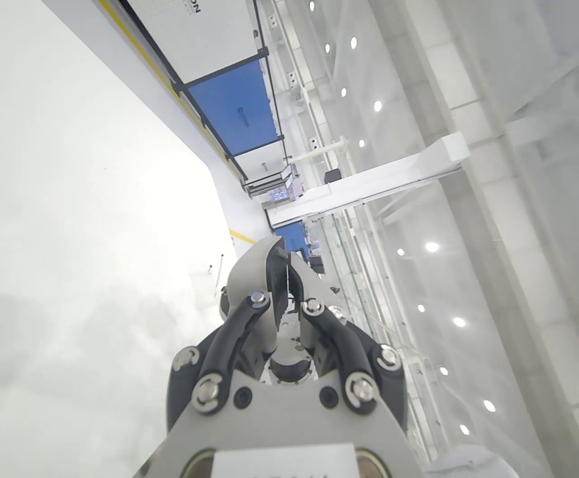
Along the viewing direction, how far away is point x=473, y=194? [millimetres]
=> 3185 millimetres
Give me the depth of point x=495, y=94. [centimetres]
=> 270.4 centimetres
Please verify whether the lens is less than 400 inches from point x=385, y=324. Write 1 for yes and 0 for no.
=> 1
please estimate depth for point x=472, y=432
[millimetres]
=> 3837 millimetres
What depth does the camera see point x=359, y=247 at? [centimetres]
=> 567.1 centimetres
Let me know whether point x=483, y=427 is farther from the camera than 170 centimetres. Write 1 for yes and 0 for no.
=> 1
